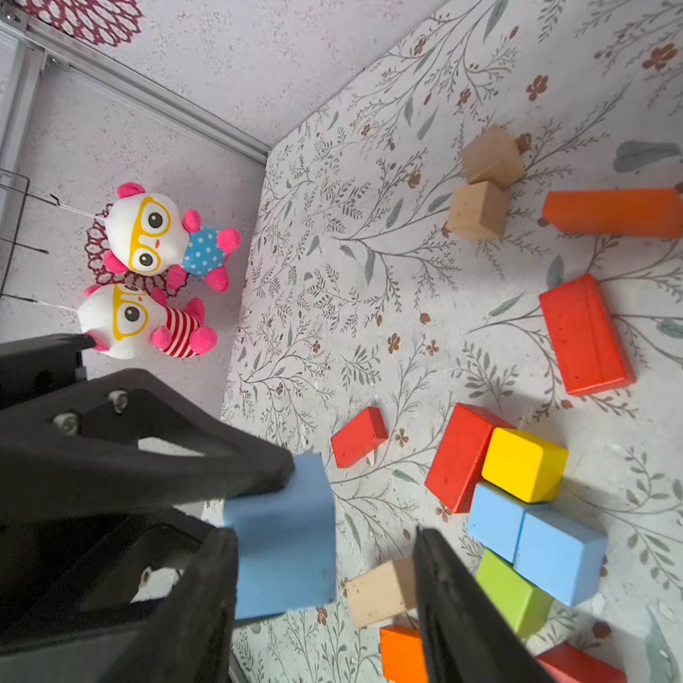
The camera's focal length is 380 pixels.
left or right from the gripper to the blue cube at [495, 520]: right
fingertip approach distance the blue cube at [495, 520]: 89 mm
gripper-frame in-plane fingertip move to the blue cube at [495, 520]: right: 95 mm; down: 98 mm
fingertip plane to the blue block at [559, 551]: 63 mm
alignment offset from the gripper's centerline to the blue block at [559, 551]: right: 115 mm; down: 87 mm
